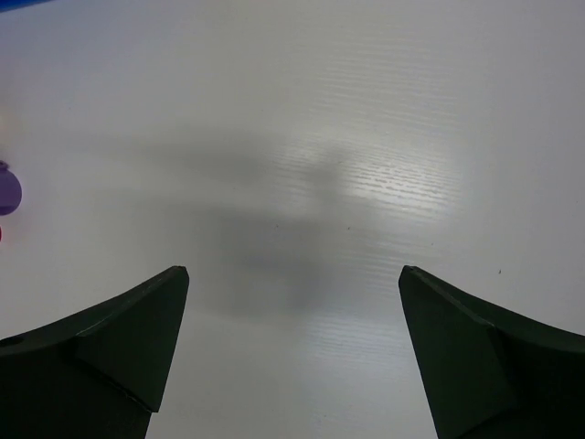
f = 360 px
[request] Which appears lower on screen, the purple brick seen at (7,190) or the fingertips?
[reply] the fingertips
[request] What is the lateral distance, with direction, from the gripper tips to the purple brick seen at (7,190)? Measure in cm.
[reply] left 21.3
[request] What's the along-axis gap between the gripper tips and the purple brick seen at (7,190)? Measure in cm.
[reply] 11.3
